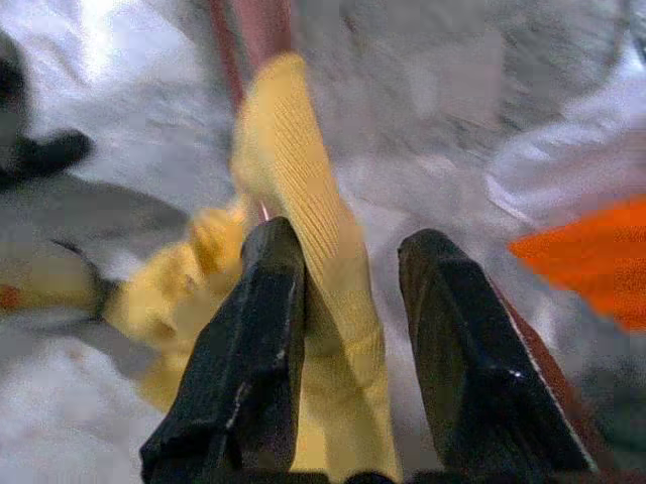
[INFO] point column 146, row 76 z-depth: 81.9 cm.
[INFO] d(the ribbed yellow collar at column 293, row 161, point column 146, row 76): 86.4 cm.
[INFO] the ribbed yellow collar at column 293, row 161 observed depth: 9.0 cm.
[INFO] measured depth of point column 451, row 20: 111.6 cm.
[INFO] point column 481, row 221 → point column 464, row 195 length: 8.1 cm.
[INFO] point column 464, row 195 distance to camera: 104.0 cm.
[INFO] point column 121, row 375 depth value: 75.4 cm.
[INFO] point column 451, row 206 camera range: 102.1 cm.
